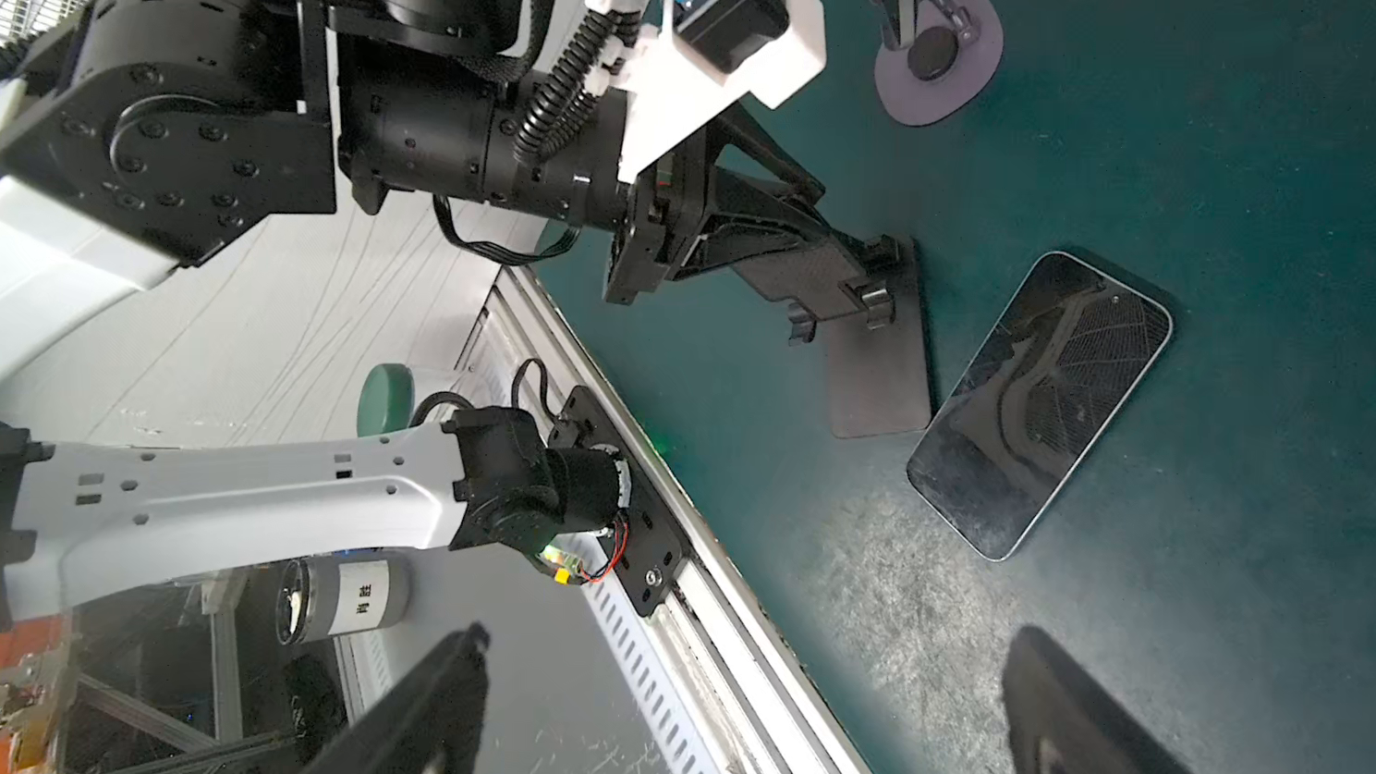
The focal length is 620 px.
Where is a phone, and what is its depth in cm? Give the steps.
Location: (1077, 338)
Opposite edges: (944, 517), (1118, 280)
Span in pixels = √((1118 - 944)² + (517 - 280)²) = 294 px
Physical span ≈ 14.5 cm
Depth = focal length · physical span / span in pixels = 620 · 14.5 / 294 = 30.6 cm
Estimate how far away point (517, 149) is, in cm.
23.3
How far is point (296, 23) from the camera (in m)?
0.223
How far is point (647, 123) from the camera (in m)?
0.235
